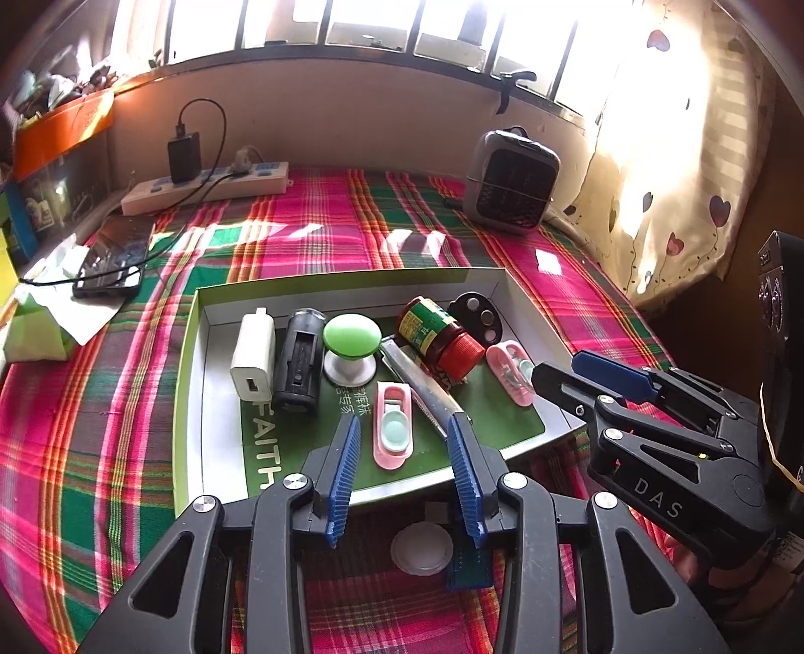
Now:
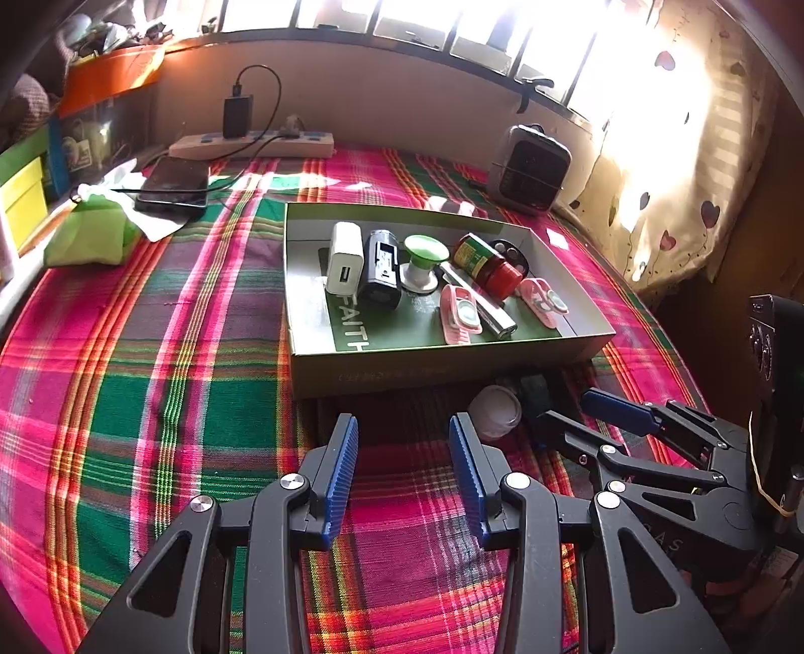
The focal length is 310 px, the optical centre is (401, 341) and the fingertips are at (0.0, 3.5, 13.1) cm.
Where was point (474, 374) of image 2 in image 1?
[403, 501]
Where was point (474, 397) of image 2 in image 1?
[396, 535]
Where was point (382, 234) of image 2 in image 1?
[304, 316]
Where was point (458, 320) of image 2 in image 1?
[381, 445]
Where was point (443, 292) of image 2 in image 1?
[376, 390]
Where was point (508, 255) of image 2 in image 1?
[474, 313]
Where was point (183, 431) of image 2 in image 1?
[125, 552]
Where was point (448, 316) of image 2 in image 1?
[373, 431]
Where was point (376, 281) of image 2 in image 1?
[283, 395]
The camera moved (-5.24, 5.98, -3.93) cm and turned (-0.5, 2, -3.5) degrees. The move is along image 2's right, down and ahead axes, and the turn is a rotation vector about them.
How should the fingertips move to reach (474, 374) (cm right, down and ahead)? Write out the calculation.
Match in image 1: (403, 501)
Lens distortion: too large to triangulate
Depth by eye: about 17.8 cm
Right of the camera = (x - centre x) * depth / focal length = (474 - 401) * 17.8 / 310 = 4.2 cm
Down from the camera = (y - centre y) * depth / focal length = (374 - 341) * 17.8 / 310 = 1.9 cm
From the fingertips = (right, down, depth) - fingertips = (4.2, 1.9, 17.8) - (0.0, 3.5, 13.1) = (4.2, -1.6, 4.7) cm
Would closing now pinch that exact spot? no
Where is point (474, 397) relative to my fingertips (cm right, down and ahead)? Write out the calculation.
Match in image 1: (396, 535)
Lens distortion: too large to triangulate
Depth by eye: about 17.9 cm
Right of the camera: about 4.4 cm
Down from the camera: about 3.3 cm
From the fingertips = (right, down, depth) - fingertips = (4.4, 3.3, 17.9) - (0.0, 3.5, 13.1) = (4.4, -0.2, 4.8) cm
Would closing now pinch that exact spot? no
